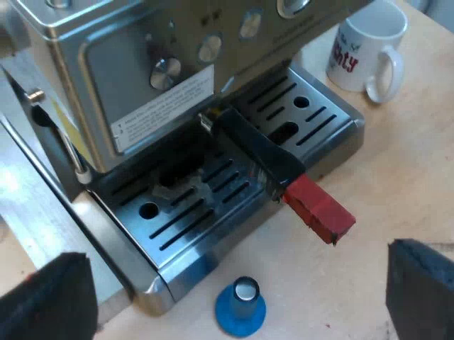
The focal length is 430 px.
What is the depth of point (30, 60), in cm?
21.2
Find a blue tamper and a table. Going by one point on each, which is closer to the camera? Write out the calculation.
Blue tamper: pixel (240, 305), depth ≈ 37.7 cm
Table: pixel (396, 177), depth ≈ 53.2 cm
Comparison: 37.7 < 53.2
Closer to the camera: blue tamper
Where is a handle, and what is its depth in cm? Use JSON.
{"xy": [259, 149], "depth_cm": 29.7}
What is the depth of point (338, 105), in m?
0.510
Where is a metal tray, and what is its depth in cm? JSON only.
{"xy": [177, 219], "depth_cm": 42.1}
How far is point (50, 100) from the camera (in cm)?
23.3
